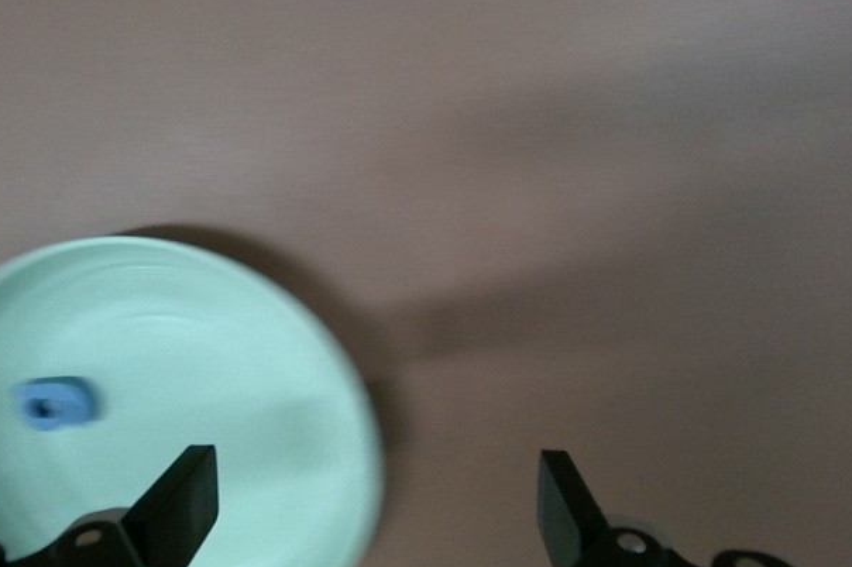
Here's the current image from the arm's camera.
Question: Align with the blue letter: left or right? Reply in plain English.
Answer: Should be left.

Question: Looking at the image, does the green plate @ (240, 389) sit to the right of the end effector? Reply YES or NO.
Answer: NO.

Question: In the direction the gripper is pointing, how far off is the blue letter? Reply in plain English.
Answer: 8.2 cm or so.

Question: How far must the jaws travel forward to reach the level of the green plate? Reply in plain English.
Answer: Looks like 8.5 cm.

